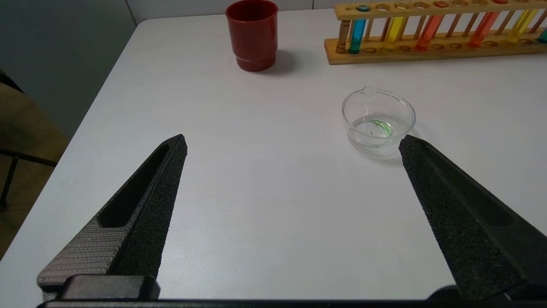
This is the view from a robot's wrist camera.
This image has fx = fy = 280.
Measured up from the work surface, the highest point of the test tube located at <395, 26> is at 6.3 cm.
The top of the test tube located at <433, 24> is 6.8 cm above the work surface.
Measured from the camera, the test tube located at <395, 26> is 44.5 cm away.
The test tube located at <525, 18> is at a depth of 44.2 cm.
